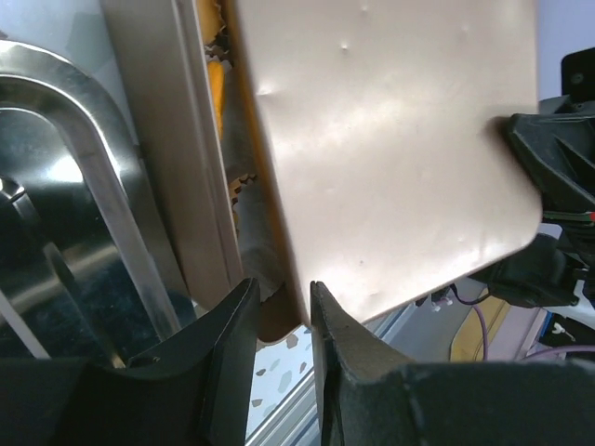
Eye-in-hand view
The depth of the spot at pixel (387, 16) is 17.6 cm.
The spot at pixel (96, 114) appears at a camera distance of 13.8 cm.
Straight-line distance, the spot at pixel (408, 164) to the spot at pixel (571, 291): 33.6 cm.
